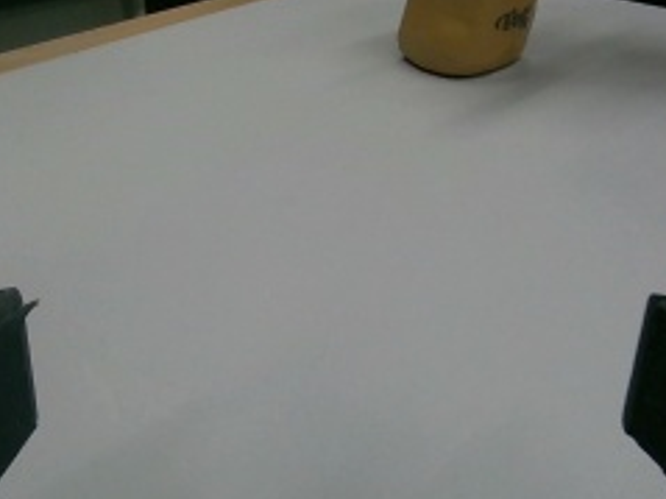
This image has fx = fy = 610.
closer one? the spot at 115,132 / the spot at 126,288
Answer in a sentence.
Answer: Of the spot at 115,132 and the spot at 126,288, the shallower in depth is the spot at 126,288.
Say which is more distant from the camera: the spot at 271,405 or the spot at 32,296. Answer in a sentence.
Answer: Of the spot at 271,405 and the spot at 32,296, the one farther from the camera is the spot at 32,296.
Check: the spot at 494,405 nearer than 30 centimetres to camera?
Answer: yes
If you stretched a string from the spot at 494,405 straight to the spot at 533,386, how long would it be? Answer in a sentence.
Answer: Measured in 3D, the distance from the spot at 494,405 to the spot at 533,386 is 1.7 centimetres.
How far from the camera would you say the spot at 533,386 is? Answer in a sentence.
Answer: The distance between the lens and the spot at 533,386 is 19.5 centimetres.
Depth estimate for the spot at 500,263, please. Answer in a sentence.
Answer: From the lens, the spot at 500,263 is about 24.5 centimetres away.
